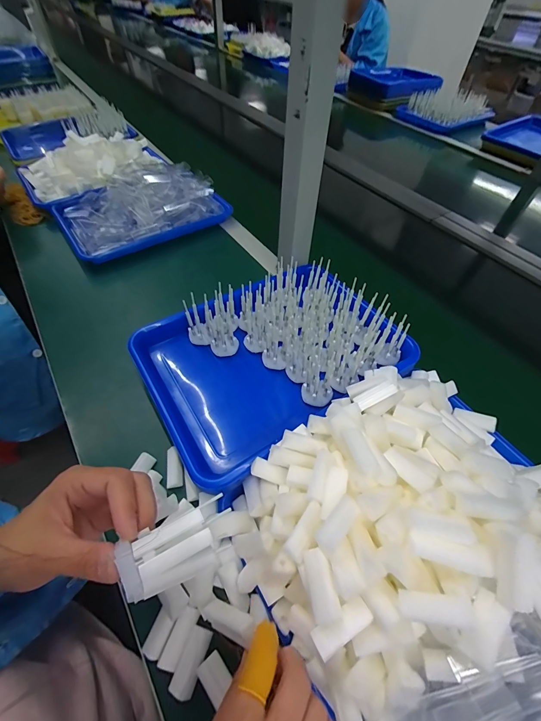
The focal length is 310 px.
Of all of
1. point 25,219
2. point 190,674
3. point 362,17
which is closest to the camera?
point 190,674

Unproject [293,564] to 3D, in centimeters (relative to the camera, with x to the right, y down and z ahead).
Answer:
(1.8, 16.2, 24.8)

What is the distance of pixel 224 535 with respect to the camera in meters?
0.284

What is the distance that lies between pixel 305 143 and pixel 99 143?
65.6 centimetres

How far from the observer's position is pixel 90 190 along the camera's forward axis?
70.4cm

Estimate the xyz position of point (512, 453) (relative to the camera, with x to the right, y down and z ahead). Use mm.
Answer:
(283, 109, 363)

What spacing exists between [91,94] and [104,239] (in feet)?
3.468

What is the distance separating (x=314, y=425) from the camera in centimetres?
32.1

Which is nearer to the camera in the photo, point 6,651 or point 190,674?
point 6,651

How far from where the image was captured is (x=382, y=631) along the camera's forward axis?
0.224 metres

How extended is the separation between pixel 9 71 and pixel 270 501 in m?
1.586

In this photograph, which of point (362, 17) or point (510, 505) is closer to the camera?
point (510, 505)

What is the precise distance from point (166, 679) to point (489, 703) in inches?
9.62

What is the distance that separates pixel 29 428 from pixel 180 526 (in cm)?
98.1

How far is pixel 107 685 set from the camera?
1.011ft

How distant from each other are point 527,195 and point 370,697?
1.329m

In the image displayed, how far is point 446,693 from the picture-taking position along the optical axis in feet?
0.711

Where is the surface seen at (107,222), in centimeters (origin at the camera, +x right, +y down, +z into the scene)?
(-32.5, -27.6, 62.1)

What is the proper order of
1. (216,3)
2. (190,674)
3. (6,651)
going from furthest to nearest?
(216,3) → (190,674) → (6,651)

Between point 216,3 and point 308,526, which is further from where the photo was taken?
point 216,3

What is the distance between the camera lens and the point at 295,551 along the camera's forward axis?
9.61 inches

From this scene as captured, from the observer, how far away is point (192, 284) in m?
0.677

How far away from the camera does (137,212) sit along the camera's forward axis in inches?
24.68
